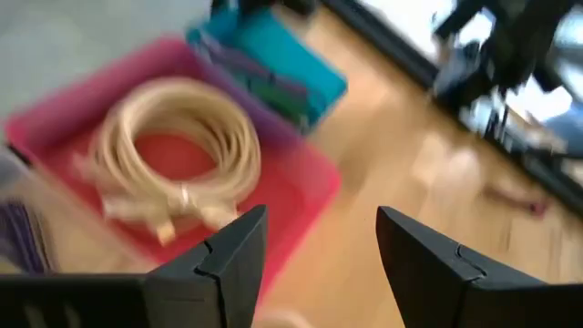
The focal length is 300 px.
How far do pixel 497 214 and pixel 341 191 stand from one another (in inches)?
11.51

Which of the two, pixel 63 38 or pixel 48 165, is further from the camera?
pixel 63 38

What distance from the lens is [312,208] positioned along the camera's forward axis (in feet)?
1.132

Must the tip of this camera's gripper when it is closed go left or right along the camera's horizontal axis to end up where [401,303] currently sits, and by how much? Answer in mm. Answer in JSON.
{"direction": "right", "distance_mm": 22}

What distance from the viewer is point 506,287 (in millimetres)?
53

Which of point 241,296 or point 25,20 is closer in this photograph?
point 241,296

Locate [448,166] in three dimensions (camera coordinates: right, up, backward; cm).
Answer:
(25.8, 0.2, -49.0)

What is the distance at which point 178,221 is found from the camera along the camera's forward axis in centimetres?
26.3

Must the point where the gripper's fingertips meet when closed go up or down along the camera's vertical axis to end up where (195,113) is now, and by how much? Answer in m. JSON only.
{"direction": "up", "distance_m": 0.080}

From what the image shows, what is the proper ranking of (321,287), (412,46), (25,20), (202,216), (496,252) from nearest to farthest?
(202,216)
(321,287)
(496,252)
(412,46)
(25,20)

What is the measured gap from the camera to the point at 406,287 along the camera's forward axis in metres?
0.083

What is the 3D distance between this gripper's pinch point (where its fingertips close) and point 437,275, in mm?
48

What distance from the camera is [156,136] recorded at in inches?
13.24

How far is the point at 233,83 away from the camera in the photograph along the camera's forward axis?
13.00 inches

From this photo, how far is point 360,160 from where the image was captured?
0.429 meters

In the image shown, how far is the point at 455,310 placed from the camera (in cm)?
6.2

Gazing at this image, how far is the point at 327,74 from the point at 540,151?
1.409 ft

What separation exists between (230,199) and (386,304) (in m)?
0.228

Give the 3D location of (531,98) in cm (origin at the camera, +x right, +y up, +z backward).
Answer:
(55.2, 15.9, -67.9)

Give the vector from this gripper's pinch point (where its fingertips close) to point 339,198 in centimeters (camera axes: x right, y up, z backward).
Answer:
(4.9, -2.2, -28.0)

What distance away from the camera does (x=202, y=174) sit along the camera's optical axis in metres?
0.337

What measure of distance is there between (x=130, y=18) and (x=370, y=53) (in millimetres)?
1343

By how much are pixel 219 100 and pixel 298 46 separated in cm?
14.1

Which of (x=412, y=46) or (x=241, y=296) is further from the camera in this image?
(x=412, y=46)

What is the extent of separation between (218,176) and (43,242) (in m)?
0.162

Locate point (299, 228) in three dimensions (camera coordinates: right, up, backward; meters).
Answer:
(0.006, -0.067, -0.325)

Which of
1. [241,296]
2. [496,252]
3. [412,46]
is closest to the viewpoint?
[241,296]
